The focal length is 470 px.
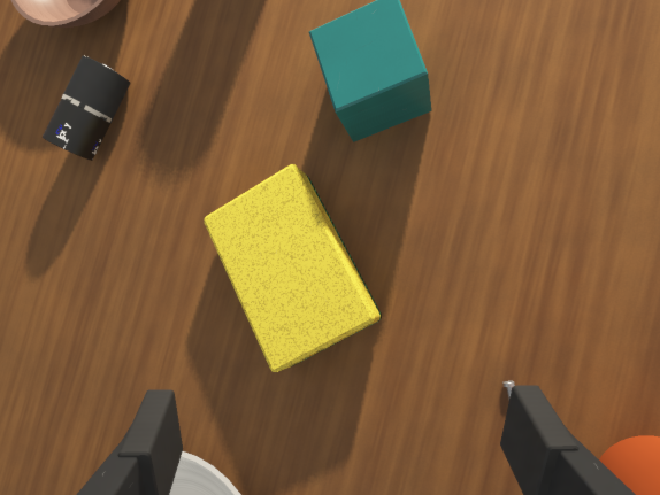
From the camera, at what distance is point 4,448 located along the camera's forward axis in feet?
1.05

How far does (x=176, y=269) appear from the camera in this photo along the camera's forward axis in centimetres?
30.3

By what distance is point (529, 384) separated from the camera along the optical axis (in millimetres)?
245

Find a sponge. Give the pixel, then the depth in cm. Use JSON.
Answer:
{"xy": [290, 269], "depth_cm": 25.4}

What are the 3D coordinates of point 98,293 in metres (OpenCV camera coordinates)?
(-0.158, 0.031, 0.316)

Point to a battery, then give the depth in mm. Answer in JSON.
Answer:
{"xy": [86, 108], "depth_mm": 302}

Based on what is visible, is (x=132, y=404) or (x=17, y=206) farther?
(x=17, y=206)

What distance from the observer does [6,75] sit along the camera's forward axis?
0.36 metres

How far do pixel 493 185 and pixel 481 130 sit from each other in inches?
1.28

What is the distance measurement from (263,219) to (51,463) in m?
0.22

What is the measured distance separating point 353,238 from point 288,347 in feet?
0.24

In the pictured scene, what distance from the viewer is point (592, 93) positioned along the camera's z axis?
0.25 meters

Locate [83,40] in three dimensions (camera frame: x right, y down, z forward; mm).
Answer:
(-184, -155, 345)

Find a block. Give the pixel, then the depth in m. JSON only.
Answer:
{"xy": [373, 68], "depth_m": 0.234}

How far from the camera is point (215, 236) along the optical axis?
268 mm

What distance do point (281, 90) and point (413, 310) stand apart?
16.1 centimetres

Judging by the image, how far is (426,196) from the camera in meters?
0.27

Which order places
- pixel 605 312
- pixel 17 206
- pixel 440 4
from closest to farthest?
pixel 605 312 → pixel 440 4 → pixel 17 206

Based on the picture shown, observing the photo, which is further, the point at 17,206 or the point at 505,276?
the point at 17,206

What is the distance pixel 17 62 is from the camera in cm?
35.9
